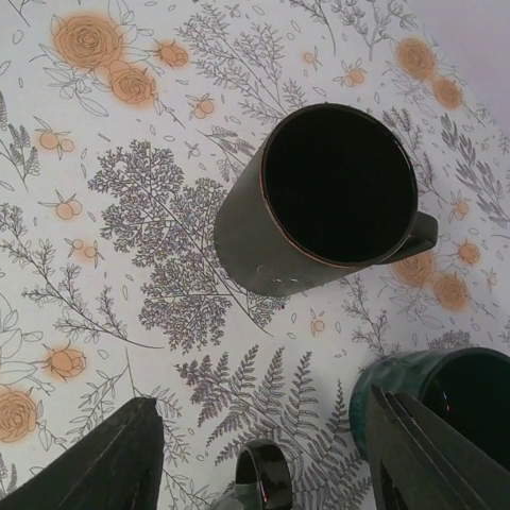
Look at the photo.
the tall dark mug @ 318,217 forward distance from tips along the gripper's pointing direction: 8.1 in
the dark mug handle @ 424,233 offset from gripper (L/R): Right 3.1 in
the dark green mug @ 468,383 lateral offset from jaws: Right 4.8 in
the dark mug handle @ 424,233 forward distance from tips along the gripper's pointing direction: 6.3 in
measured depth of the dark green mug @ 468,383: 11.4 in
